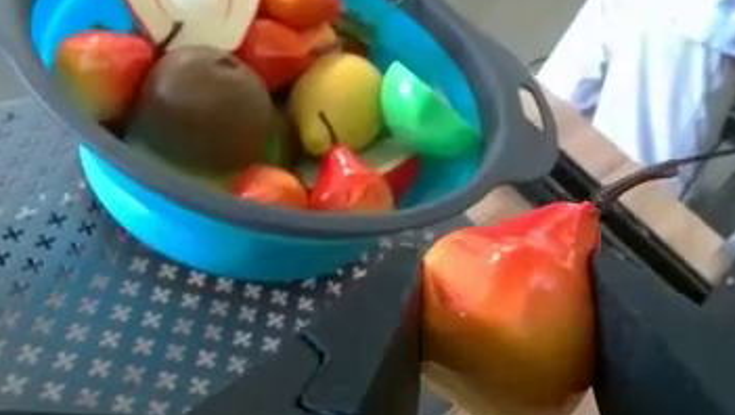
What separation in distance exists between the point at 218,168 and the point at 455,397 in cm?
17.0

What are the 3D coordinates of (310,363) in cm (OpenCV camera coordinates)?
(-0.5, 1.6, 7.0)

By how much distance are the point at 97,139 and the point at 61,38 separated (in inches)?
3.11

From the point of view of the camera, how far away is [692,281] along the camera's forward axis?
579 millimetres

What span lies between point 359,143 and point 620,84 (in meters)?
0.989

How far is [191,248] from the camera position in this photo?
0.256 m

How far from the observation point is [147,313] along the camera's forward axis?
259 millimetres

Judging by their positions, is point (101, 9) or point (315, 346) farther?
point (101, 9)

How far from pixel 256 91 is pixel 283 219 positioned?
0.066 m

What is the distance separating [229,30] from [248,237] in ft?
0.287

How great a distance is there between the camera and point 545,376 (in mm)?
89

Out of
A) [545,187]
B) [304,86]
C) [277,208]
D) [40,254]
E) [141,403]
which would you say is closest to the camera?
[277,208]

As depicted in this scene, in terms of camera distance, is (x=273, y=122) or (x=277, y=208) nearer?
(x=277, y=208)

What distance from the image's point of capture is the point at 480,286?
3.60 inches

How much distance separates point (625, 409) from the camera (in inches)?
3.29

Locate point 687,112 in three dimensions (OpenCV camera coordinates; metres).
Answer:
(0.540, -0.160, 1.088)

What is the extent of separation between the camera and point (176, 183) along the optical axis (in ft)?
0.670

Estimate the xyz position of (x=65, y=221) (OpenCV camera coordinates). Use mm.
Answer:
(-116, 5, 275)

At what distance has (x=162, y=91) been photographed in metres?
0.239

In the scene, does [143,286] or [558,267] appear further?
[143,286]

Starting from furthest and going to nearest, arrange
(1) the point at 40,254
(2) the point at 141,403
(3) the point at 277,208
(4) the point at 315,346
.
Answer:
(1) the point at 40,254
(2) the point at 141,403
(3) the point at 277,208
(4) the point at 315,346

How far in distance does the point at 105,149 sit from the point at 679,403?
176mm

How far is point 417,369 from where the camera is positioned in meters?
0.094
